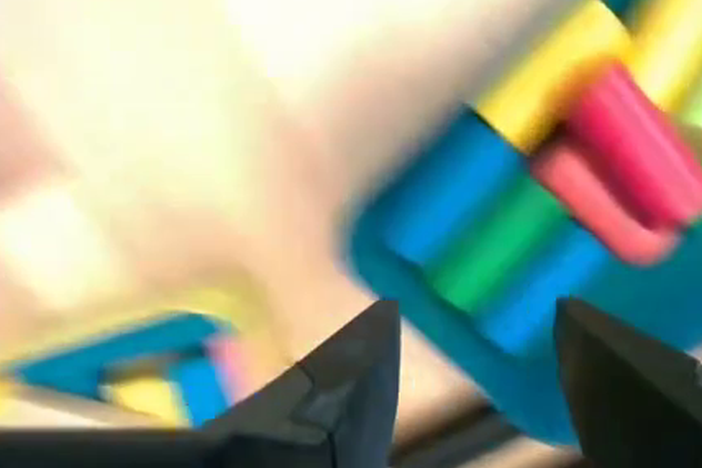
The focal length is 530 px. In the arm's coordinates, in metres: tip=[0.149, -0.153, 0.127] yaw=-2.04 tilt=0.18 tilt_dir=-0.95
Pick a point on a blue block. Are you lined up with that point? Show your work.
Blue block: pixel (455, 178)
Spot straight below the gripper: (426, 235)
Offset right in the image ≈ 0.011 m
Offset up in the image ≈ 0.023 m
Image right, in the arm's axes = (cos(yaw), sin(yaw)) = (cos(-2.04), sin(-2.04)) = (-0.452, -0.892)
Image up, in the arm's axes = (-sin(yaw), cos(yaw)) = (0.892, -0.452)
Move = offset right × image right + offset up × image up = 0.011 × (-0.452, -0.892) + 0.023 × (0.892, -0.452) = (0.016, -0.020) m
New position = tip + move = (0.149, -0.153) + (0.016, -0.020) = (0.165, -0.173) m
Length of the move = √(0.016² + (-0.020)²) = 0.026 m
Lined up (within 0.02 m)? 0.026 ≥ 0.02, so no
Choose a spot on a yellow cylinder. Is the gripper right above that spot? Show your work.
Yellow cylinder: pixel (681, 12)
Spot straight below the gripper: (426, 235)
Offset right in the image ≈ 0.094 m
Offset up in the image ≈ 0.086 m
Image right, in the arm's axes = (cos(yaw), sin(yaw)) = (cos(-2.04), sin(-2.04)) = (-0.452, -0.892)
Image up, in the arm's axes = (-sin(yaw), cos(yaw)) = (0.892, -0.452)
Move = offset right × image right + offset up × image up = 0.094 × (-0.452, -0.892) + 0.086 × (0.892, -0.452) = (0.034, -0.123) m
New position = tip + move = (0.149, -0.153) + (0.034, -0.123) = (0.183, -0.276) m
Length of the move = √(0.034² + (-0.123)²) = 0.128 m
Lined up (within 0.02 m)? 0.128 ≥ 0.02, so no
